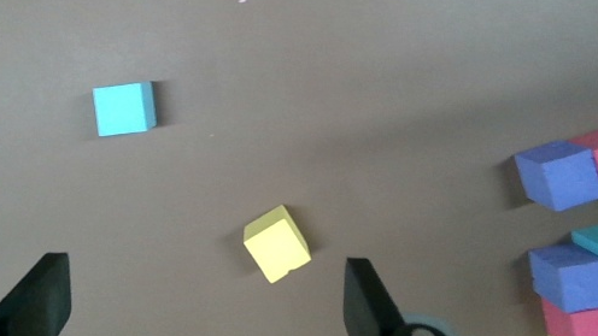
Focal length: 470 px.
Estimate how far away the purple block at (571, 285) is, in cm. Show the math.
True size ≈ 8.0 cm
Opposite edges: (565, 245), (576, 311)
Apparent size = √((576 − 565)² + (311 − 245)²) = 67 px
Depth = focal length × true size ÷ apparent size = 470 × 8.0 ÷ 67 = 56.1 cm
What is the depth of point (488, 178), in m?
0.615
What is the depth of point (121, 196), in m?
0.636
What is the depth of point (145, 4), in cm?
61.6
